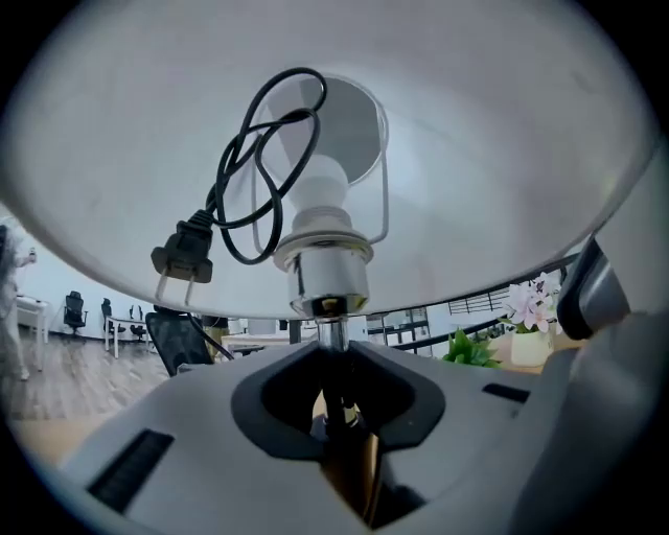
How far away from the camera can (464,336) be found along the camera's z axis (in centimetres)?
25.3

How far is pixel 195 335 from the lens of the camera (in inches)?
35.00
